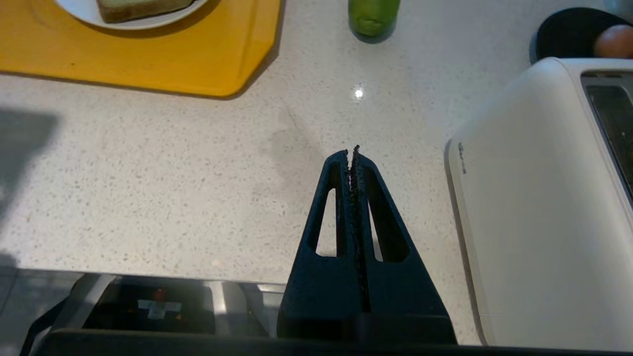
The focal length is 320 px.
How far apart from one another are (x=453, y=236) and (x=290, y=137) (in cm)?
19.7

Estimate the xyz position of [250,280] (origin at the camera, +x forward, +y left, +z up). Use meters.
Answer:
(0.296, 0.062, -0.093)

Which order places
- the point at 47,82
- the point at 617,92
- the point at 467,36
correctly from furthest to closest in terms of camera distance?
the point at 467,36 > the point at 47,82 > the point at 617,92

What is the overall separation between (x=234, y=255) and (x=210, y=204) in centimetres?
5.7

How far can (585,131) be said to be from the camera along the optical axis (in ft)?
0.661

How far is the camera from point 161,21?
0.371 meters

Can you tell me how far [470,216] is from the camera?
302 millimetres

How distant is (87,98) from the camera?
0.348 metres

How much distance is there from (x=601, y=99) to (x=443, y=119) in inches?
6.37

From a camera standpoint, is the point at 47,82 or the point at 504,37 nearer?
the point at 47,82

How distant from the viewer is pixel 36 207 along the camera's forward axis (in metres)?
0.301

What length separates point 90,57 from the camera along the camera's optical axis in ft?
1.178

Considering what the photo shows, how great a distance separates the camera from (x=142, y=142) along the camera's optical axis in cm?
33.3

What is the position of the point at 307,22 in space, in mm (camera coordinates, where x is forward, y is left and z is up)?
(399, 11, 197)

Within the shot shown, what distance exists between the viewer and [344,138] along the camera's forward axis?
0.349 m

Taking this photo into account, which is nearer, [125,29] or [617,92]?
[617,92]

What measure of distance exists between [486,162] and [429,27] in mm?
238

